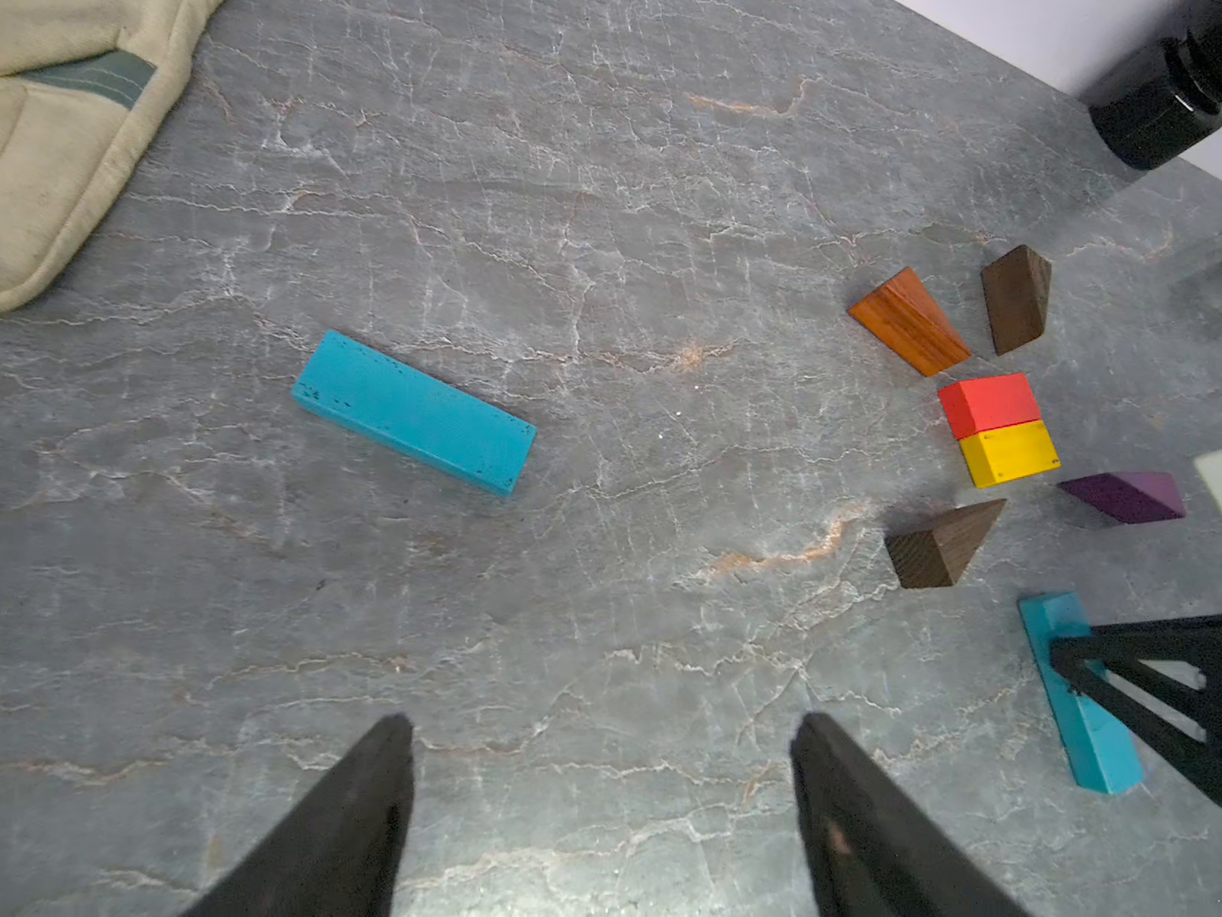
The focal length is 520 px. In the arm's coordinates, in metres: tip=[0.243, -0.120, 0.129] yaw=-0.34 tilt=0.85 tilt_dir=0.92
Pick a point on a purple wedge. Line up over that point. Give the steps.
Purple wedge: at (1127, 497)
Where the gripper would land: (496, 688)
Gap right in the picture ≈ 0.376 m
Gap up in the picture ≈ 0.091 m
Picture right, in the arm's axes = (cos(yaw), sin(yaw)) = (cos(-0.34), sin(-0.34)) = (0.943, -0.333)
Picture up, in the arm's axes = (-sin(yaw), cos(yaw)) = (0.333, 0.943)
Move = gap right * picture right + gap up * picture up = 0.376 * (0.943, -0.333) + 0.091 * (0.333, 0.943) = (0.385, -0.039) m
New position = tip + move = (0.243, -0.120) + (0.385, -0.039) = (0.628, -0.159) m
Length of the move = sqrt(0.385^2 + (-0.039)^2) = 0.387 m
Lined up before moving (within 0.02 m)? 0.387 >= 0.02, so no
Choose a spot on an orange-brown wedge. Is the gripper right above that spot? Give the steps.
Orange-brown wedge: at (906, 321)
Where the gripper would land: (496, 688)
Gap right in the picture ≈ 0.221 m
Gap up in the picture ≈ 0.177 m
Picture right, in the arm's axes = (cos(yaw), sin(yaw)) = (cos(-0.34), sin(-0.34)) = (0.943, -0.333)
Picture up, in the arm's axes = (-sin(yaw), cos(yaw)) = (0.333, 0.943)
Move = gap right * picture right + gap up * picture up = 0.221 * (0.943, -0.333) + 0.177 * (0.333, 0.943) = (0.267, 0.093) m
New position = tip + move = (0.243, -0.120) + (0.267, 0.093) = (0.510, -0.027) m
Length of the move = sqrt(0.267^2 + 0.093^2) = 0.283 m
Lined up (within 0.02 m)? 0.283 >= 0.02, so no
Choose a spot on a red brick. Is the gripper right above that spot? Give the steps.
Red brick: at (987, 404)
Where the gripper would land: (496, 688)
Gap right in the picture ≈ 0.277 m
Gap up in the picture ≈ 0.137 m
Picture right, in the arm's axes = (cos(yaw), sin(yaw)) = (cos(-0.34), sin(-0.34)) = (0.943, -0.333)
Picture up, in the arm's axes = (-sin(yaw), cos(yaw)) = (0.333, 0.943)
Move = gap right * picture right + gap up * picture up = 0.277 * (0.943, -0.333) + 0.137 * (0.333, 0.943) = (0.307, 0.037) m
New position = tip + move = (0.243, -0.120) + (0.307, 0.037) = (0.550, -0.083) m
Length of the move = sqrt(0.307^2 + 0.037^2) = 0.309 m
Lined up (within 0.02 m)? 0.309 >= 0.02, so no
